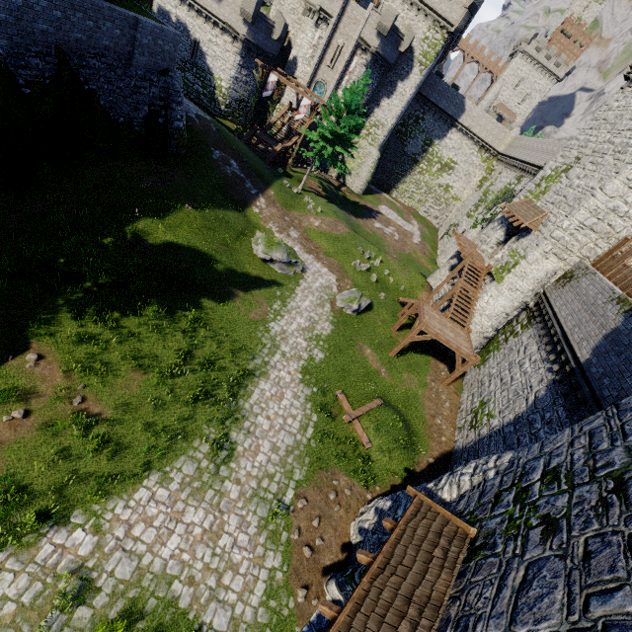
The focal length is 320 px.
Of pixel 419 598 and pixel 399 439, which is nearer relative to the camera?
pixel 419 598

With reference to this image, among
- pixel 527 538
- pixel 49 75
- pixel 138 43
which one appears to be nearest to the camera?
pixel 527 538

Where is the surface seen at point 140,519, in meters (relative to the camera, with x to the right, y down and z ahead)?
(-4.80, 5.59, 8.66)

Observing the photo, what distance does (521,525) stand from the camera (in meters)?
5.81

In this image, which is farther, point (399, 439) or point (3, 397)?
point (399, 439)

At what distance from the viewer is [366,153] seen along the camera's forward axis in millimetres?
42469

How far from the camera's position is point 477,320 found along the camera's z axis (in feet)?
72.2

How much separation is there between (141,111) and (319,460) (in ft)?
67.8

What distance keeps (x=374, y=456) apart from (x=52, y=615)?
11094 millimetres

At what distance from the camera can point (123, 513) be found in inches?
337

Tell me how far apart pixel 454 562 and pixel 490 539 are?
82cm

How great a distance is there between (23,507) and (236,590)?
228 inches

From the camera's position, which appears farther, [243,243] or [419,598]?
[243,243]

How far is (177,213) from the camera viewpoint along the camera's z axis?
1766 cm

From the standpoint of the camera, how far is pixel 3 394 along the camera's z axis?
8.81m

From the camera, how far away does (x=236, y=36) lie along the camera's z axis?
3338 cm

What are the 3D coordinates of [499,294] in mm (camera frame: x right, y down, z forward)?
(12336, -1430, 21281)

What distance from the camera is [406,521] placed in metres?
7.43

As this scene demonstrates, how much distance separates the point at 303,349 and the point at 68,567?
11.6 m

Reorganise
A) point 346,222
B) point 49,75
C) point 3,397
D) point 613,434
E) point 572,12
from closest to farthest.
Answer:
point 613,434, point 3,397, point 49,75, point 346,222, point 572,12

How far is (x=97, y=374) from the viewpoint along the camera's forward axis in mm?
10688

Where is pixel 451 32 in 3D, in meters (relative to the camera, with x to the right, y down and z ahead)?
(14.95, -31.25, 34.78)

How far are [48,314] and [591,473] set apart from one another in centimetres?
1577
